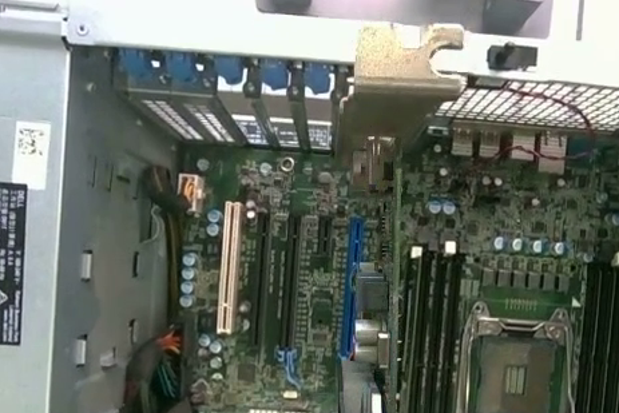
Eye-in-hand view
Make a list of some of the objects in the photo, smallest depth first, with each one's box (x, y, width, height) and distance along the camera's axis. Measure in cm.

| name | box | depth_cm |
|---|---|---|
| white PCI slot | [217, 202, 28, 133] | 34.1 |
| black RAM slot | [316, 217, 17, 38] | 34.7 |
| blue PCIe slot | [340, 217, 25, 141] | 34.8 |
| black RAM slot | [251, 213, 20, 135] | 35.0 |
| black RAM slot | [278, 215, 24, 134] | 35.2 |
| black RAM slot | [398, 255, 20, 138] | 35.4 |

